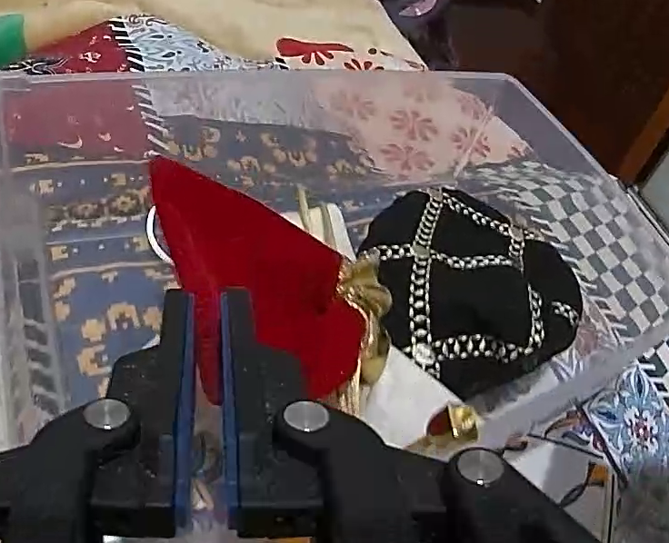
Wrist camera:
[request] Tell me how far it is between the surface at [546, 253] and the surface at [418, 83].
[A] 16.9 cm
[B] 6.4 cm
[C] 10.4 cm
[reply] C
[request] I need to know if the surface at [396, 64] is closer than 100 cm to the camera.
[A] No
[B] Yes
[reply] B
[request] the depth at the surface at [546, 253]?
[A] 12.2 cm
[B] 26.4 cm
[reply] B
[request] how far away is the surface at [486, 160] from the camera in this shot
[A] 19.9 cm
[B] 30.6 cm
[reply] B
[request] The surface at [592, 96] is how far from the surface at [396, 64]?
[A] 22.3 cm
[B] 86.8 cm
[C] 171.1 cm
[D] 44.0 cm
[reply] C
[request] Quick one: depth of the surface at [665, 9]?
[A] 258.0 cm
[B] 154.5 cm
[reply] B
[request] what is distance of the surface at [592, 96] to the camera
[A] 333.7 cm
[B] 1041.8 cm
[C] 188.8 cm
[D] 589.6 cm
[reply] C
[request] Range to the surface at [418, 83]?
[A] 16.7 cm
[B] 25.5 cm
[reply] B
